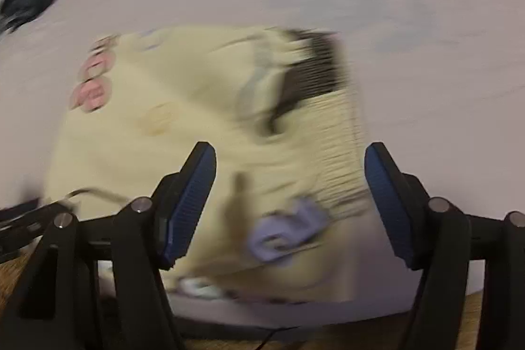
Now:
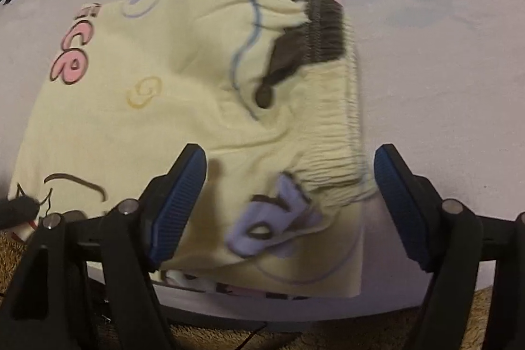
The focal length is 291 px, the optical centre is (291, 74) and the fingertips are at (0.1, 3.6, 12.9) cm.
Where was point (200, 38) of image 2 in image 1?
[210, 72]
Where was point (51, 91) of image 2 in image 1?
[74, 119]
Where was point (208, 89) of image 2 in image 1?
[220, 118]
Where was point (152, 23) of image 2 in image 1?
[165, 55]
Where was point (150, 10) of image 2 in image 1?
[162, 42]
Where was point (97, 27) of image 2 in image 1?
[113, 58]
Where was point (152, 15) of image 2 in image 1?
[165, 47]
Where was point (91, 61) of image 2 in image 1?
[110, 90]
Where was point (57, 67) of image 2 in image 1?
[77, 96]
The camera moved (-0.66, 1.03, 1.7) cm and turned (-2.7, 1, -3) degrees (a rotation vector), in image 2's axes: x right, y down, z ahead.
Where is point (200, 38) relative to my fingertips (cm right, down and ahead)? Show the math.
Match in image 1: (210, 72)
Lens distortion: too large to triangulate
Estimated depth ≈ 15.9 cm
Right of the camera ≈ -5.2 cm
Down from the camera ≈ -2.0 cm
From the fingertips = (right, down, depth) − fingertips = (-5.2, -2.0, 15.9) − (0.1, 3.6, 12.9) = (-5.3, -5.6, 3.0) cm
Between the fingers? no
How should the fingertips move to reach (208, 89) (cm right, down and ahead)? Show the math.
Match in image 1: (220, 118)
Lens distortion: too large to triangulate
Estimated depth ≈ 15.2 cm
Right of the camera = (x − centre x) × depth / focal length = (208 − 291) × 15.2 / 291 = -4.3 cm
Down from the camera = (y − centre y) × depth / focal length = (89 − 74) × 15.2 / 291 = 0.8 cm
From the fingertips = (right, down, depth) − fingertips = (-4.3, 0.8, 15.2) − (0.1, 3.6, 12.9) = (-4.4, -2.8, 2.3) cm
Between the fingers? no
